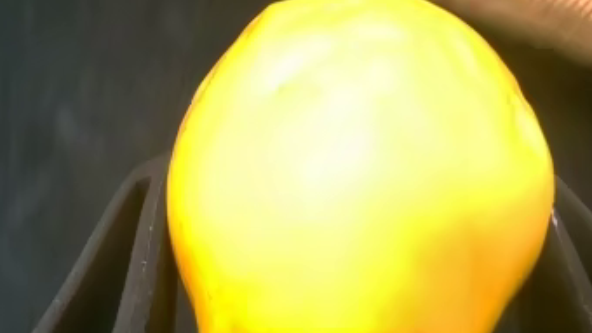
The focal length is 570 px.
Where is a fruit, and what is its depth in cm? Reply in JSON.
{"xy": [354, 237], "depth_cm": 7.3}
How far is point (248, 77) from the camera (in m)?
0.09
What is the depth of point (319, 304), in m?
0.07
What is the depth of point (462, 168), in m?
0.08
